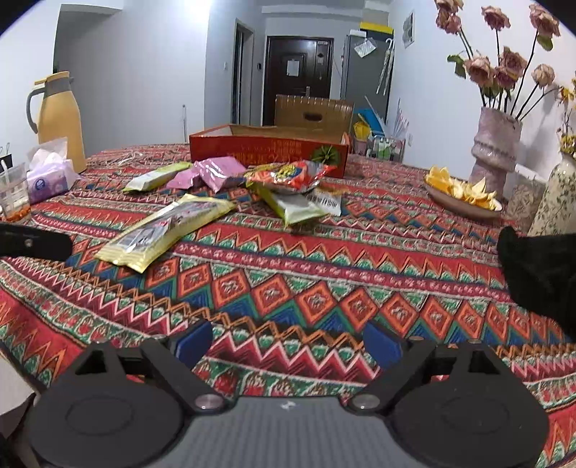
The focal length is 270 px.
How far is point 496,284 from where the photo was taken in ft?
0.774

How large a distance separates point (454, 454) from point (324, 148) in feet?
1.607

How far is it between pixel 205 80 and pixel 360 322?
298.8cm

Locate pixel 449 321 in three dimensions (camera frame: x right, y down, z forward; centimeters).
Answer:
(13.5, 5.2, 19.2)

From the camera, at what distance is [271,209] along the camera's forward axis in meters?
0.349

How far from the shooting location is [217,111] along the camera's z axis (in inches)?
109.58

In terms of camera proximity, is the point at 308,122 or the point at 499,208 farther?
the point at 308,122

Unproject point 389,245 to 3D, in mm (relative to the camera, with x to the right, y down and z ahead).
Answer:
(113, -16, 288)

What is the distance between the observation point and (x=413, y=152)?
1595 millimetres

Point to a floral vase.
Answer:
(554, 202)

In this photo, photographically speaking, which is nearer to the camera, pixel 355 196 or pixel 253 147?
pixel 355 196

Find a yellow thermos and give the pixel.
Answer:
(59, 119)

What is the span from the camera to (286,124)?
1.195 metres

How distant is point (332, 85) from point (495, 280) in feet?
15.435

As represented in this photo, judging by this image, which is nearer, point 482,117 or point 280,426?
point 280,426

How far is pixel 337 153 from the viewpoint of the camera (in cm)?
46.0

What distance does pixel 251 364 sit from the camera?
6.16 inches

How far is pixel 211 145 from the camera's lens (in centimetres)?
48.6

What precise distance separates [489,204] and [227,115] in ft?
11.400
